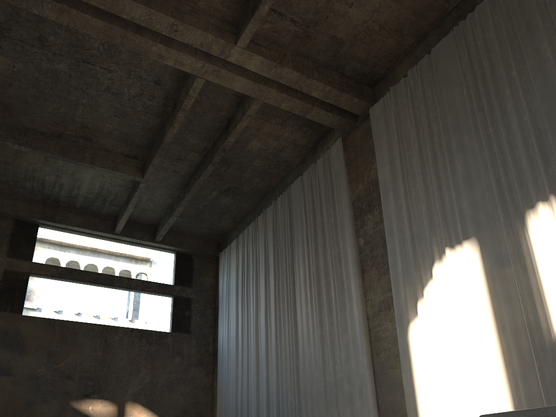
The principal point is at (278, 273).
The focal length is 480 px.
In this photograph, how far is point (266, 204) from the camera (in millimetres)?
15542

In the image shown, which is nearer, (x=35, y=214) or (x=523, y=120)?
(x=523, y=120)

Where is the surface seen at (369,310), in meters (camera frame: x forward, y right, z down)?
(10.14, 1.94, 0.80)

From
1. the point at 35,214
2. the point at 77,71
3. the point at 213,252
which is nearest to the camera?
the point at 77,71

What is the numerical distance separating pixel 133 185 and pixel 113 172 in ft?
4.95

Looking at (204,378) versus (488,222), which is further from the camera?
(204,378)

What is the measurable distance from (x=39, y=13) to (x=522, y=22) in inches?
332

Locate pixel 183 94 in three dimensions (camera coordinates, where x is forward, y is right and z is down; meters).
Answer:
(11.11, -2.21, -4.15)

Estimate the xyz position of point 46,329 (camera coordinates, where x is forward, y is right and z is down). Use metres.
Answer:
(14.75, -7.16, 1.74)

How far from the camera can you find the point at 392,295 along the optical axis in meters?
9.36

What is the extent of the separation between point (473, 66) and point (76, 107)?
9.03 metres

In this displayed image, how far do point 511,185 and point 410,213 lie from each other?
2178 mm

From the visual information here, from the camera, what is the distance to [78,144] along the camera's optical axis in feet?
42.7

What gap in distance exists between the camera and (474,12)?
8795mm

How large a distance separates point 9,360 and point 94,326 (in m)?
2.58

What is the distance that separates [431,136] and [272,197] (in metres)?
6.86

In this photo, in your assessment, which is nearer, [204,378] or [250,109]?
[250,109]

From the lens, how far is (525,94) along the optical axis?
24.6ft

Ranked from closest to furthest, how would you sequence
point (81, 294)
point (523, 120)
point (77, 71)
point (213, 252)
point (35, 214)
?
point (523, 120) → point (77, 71) → point (35, 214) → point (213, 252) → point (81, 294)

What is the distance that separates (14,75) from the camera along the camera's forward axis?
10.8 m

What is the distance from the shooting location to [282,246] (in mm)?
13760

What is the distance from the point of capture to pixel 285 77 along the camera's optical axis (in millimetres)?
10336

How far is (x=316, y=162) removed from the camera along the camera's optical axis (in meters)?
13.0
